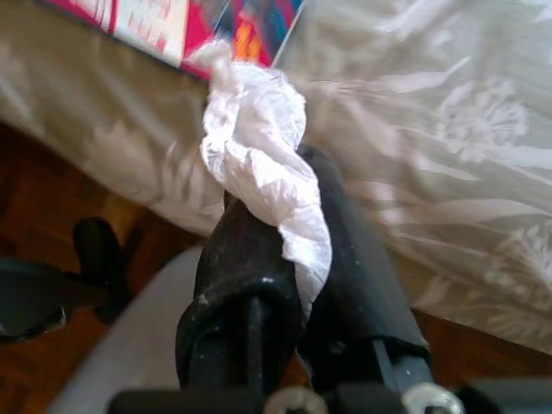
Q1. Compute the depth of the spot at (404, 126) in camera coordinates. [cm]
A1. Looks like 22.7 centimetres.

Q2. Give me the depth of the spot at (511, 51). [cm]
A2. Around 22.8 centimetres.

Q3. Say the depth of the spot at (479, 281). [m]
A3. 0.279 metres.

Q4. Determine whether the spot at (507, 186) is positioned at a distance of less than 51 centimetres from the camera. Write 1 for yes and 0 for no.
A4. 1

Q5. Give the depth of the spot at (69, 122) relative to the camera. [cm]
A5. The camera is 27.3 centimetres from the spot at (69, 122).

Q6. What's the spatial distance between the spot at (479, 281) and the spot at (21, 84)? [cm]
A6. Best guess: 38.9 centimetres.

